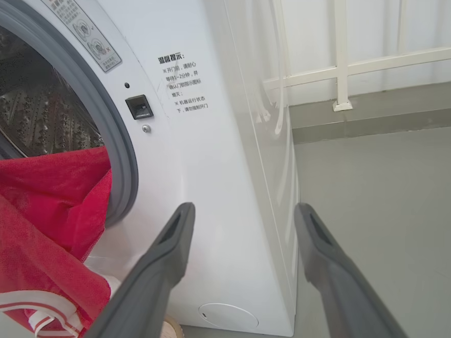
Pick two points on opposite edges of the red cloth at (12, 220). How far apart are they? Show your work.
Physical span ≈ 17.6 cm
Endpoints: (9, 160), (18, 321)
Apparent span = sqrt((18 - 9)^2 + (321 - 160)^2) = 161 px
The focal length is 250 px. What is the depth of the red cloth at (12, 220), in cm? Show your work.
Depth = focal length * physical span / apparent span = 250 * 17.6 / 161 = 27.3 cm
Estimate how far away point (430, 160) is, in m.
0.73
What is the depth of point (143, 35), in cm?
18.2
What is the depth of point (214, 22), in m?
0.18
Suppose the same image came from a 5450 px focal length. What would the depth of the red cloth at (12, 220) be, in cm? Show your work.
Depth = focal length * physical span / apparent span = 5450 * 17.6 / 161 = 595.8 cm
